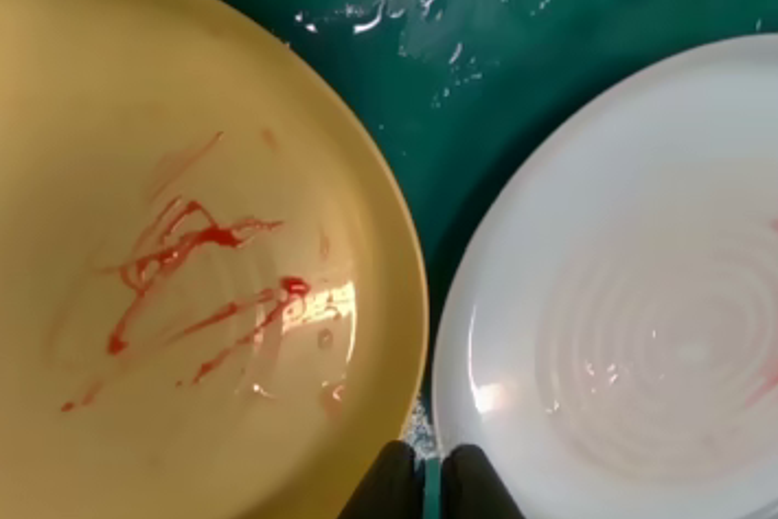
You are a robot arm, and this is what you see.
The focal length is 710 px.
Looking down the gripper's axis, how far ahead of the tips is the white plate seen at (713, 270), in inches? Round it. ~5 inches
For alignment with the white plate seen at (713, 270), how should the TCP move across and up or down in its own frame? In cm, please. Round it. right by 9 centimetres, down by 4 centimetres
